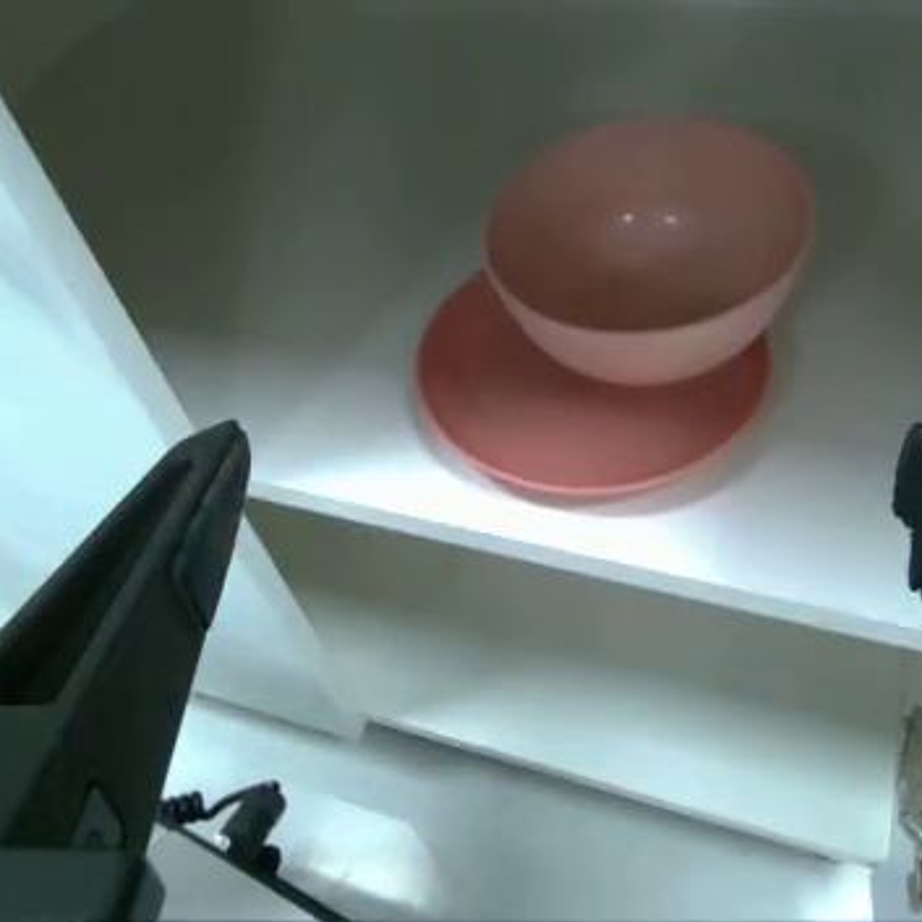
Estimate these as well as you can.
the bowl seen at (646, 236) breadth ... 14 cm.
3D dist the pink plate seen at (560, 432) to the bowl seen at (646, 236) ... 11 cm.
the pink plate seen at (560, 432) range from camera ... 39 cm.
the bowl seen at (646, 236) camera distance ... 42 cm.
